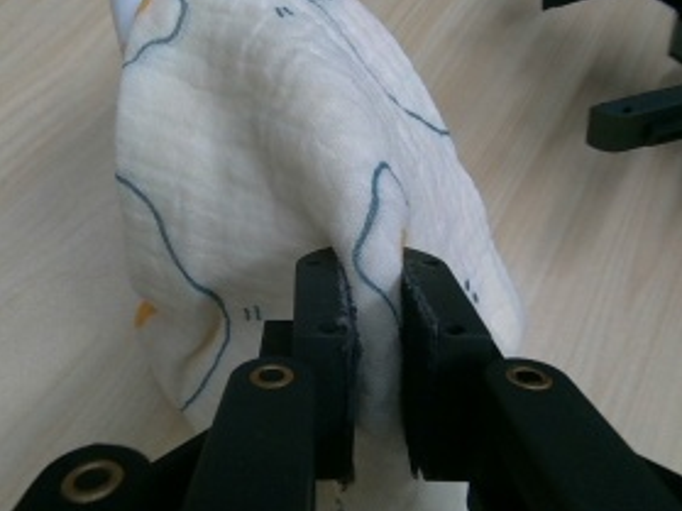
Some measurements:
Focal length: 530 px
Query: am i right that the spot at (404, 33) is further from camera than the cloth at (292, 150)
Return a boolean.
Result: True
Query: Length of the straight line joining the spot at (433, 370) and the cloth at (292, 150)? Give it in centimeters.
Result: ~4.4 cm
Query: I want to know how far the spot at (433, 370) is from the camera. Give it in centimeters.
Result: ~7.6 cm
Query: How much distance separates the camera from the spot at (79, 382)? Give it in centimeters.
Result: ~15.9 cm
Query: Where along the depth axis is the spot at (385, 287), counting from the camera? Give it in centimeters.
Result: ~8.9 cm
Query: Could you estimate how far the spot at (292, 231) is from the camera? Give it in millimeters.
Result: ~99 mm
